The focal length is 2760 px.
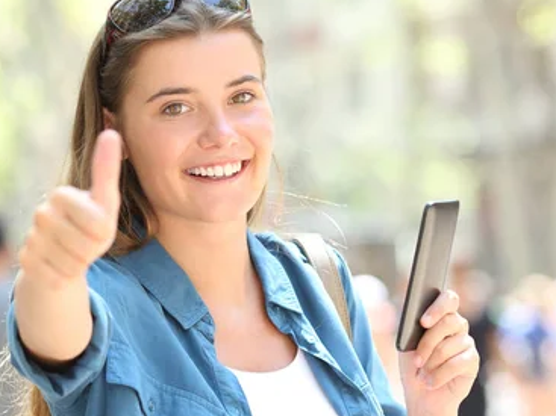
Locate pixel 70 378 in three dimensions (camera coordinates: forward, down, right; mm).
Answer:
(3803, 236, -286)

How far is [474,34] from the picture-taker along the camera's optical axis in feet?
141

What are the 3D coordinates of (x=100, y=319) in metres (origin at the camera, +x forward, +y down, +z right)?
(3.84, 0.16, -0.25)

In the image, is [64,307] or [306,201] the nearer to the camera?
[64,307]

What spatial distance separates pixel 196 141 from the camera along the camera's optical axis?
14.1ft

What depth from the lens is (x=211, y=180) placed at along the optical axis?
14.3ft

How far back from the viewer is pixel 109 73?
14.5ft

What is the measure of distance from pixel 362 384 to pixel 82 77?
69 centimetres

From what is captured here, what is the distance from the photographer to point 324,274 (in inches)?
190

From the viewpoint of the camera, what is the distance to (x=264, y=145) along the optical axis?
444 cm

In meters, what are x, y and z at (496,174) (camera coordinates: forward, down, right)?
(52.81, -0.64, 4.16)

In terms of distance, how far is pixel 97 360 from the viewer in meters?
3.81

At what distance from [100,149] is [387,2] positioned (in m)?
55.8

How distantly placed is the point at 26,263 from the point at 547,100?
1582 inches

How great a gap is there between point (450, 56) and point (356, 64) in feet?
76.8

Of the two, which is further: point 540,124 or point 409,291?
point 540,124

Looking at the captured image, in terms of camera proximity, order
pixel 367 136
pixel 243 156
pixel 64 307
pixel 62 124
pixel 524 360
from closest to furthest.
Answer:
pixel 64 307
pixel 243 156
pixel 524 360
pixel 62 124
pixel 367 136

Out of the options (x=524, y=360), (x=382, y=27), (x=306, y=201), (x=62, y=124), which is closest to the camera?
(x=306, y=201)

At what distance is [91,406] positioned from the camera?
3.90m

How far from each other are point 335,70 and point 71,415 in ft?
239

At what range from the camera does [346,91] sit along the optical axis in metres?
76.2

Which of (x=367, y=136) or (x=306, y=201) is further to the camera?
(x=367, y=136)

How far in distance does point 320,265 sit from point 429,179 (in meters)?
62.4
